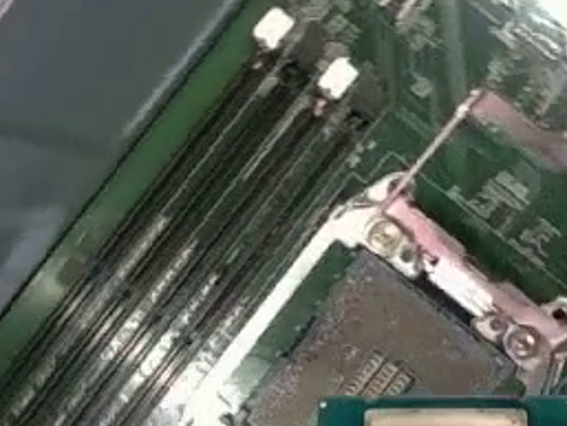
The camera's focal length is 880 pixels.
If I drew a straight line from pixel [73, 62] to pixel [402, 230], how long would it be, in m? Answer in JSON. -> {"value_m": 0.096}
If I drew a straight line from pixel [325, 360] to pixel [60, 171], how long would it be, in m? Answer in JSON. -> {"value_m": 0.083}
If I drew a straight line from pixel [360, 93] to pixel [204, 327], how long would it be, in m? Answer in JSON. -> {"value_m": 0.075}
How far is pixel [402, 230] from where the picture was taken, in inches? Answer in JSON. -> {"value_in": 9.1}
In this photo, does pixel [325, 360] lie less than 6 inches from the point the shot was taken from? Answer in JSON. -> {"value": false}
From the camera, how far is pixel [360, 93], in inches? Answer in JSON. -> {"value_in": 8.7}
